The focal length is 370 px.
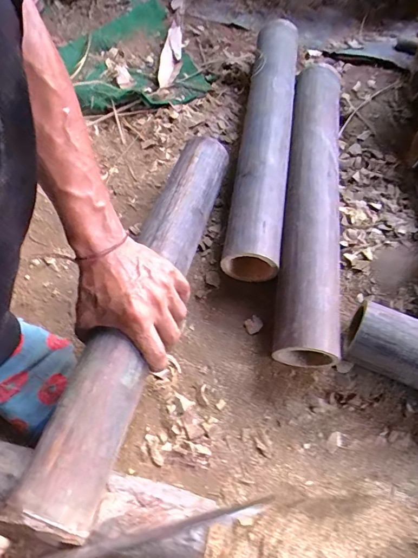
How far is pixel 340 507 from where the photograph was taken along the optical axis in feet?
1.243

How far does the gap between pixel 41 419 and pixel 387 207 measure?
53.3 cm

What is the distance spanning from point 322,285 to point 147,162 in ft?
1.161

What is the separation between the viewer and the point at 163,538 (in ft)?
1.033

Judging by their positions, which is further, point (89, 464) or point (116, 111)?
point (116, 111)

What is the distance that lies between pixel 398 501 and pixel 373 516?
1.27 inches

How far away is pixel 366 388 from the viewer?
0.434 metres

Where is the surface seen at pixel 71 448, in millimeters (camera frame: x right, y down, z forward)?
(-113, 140, 306)

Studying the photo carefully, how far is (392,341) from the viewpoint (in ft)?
1.258

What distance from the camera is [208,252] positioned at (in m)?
0.515

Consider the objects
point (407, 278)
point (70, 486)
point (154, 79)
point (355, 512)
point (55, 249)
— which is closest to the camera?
point (70, 486)

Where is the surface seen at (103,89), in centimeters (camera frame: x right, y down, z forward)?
(-17.9, -32.2, 63.1)

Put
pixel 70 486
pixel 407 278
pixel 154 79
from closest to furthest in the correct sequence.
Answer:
pixel 70 486 → pixel 407 278 → pixel 154 79

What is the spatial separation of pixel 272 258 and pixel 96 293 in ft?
0.664

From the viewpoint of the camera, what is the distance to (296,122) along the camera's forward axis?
21.08 inches

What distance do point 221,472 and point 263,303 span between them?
7.85 inches

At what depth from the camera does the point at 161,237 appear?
42.7 cm

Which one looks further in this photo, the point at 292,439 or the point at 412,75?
the point at 412,75

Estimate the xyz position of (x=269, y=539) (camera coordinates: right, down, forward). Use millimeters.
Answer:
(60, 258, 369)

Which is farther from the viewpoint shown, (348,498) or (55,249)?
(55,249)

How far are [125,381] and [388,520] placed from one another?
11.76 inches

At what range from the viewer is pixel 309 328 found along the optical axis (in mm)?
392

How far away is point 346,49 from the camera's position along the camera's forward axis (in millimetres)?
707
